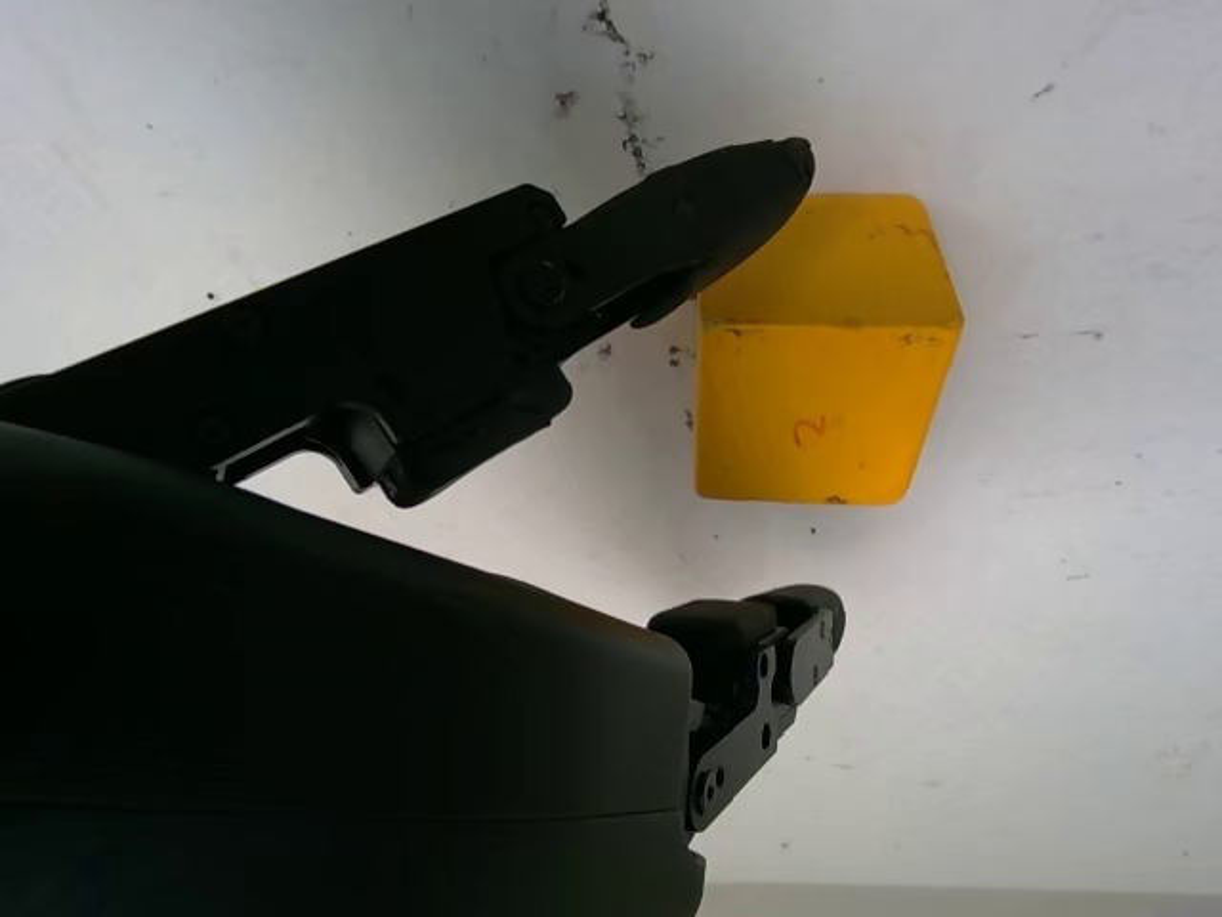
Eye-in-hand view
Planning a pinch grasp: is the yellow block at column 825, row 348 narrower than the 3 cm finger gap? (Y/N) N
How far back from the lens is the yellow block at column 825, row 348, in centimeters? The camera is 13.6 cm from the yellow block at column 825, row 348.
